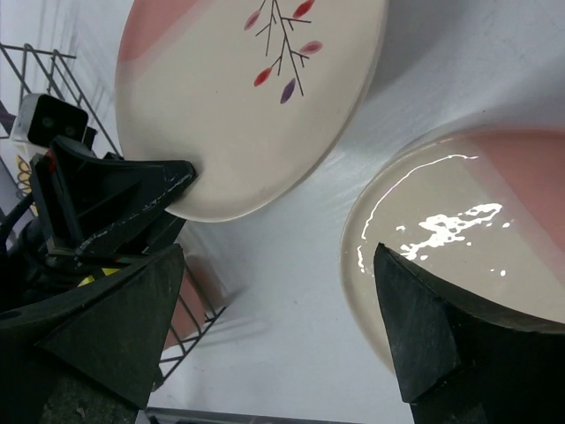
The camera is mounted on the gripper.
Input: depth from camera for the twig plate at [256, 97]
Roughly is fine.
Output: 21 centimeters
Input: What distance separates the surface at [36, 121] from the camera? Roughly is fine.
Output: 27 centimeters
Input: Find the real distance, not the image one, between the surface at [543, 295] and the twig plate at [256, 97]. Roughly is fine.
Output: 20 centimeters
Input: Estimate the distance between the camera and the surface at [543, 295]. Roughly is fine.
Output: 19 centimeters
